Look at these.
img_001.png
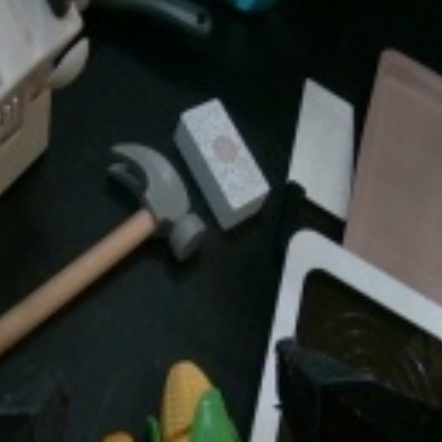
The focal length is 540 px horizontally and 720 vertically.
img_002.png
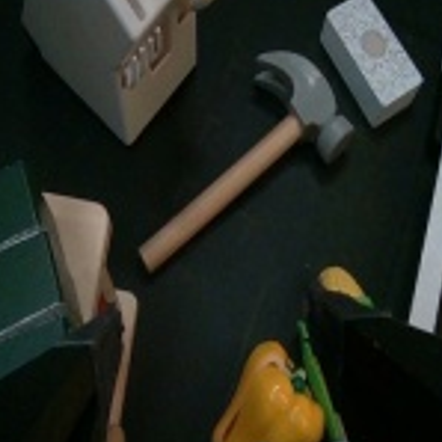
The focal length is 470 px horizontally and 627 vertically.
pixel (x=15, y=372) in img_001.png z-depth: 30cm
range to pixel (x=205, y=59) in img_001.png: 46cm
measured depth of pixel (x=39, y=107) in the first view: 33cm
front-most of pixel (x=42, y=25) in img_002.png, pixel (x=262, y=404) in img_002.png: Pixel (x=262, y=404) in img_002.png
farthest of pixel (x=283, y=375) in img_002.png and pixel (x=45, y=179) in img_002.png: Pixel (x=45, y=179) in img_002.png
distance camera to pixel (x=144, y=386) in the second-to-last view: 32cm
